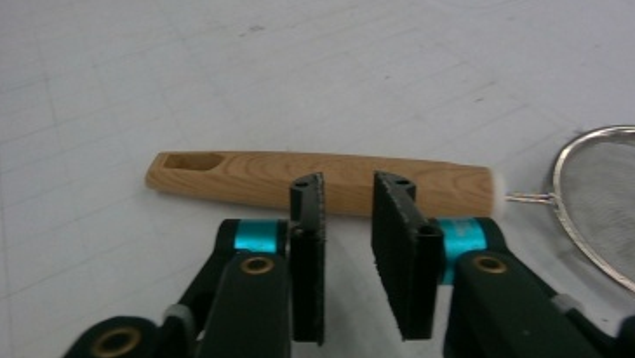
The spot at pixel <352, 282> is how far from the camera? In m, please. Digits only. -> 0.119
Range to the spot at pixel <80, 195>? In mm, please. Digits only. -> 143
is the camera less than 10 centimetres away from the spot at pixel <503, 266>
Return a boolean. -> True
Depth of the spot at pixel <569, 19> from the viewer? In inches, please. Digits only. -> 8.9
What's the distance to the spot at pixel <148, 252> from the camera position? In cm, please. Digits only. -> 12.7
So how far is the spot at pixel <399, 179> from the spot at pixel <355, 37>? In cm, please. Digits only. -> 14.5
